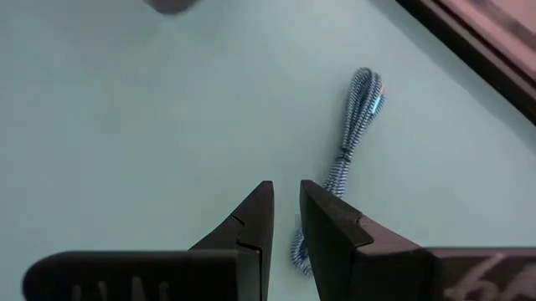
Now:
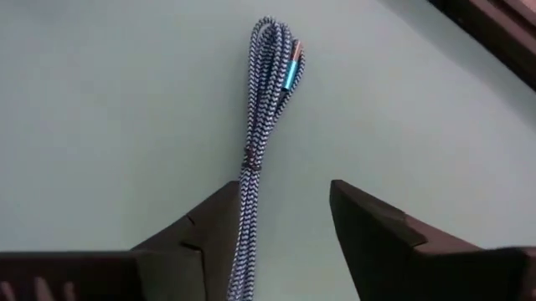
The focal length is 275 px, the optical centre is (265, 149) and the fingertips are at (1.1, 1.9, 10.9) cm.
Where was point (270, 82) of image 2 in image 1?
[363, 106]
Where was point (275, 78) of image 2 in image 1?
[368, 104]
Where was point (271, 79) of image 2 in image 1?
[365, 104]
